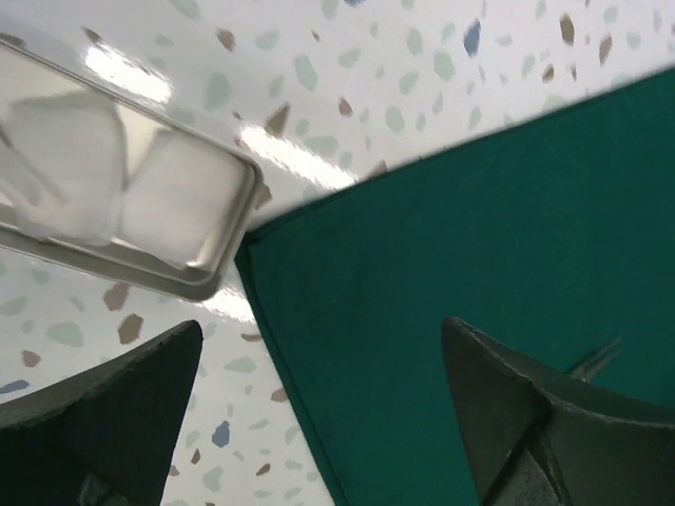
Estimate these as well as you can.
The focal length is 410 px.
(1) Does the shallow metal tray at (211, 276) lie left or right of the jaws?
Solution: Left
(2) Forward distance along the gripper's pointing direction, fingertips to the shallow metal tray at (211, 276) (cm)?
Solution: 7.4 cm
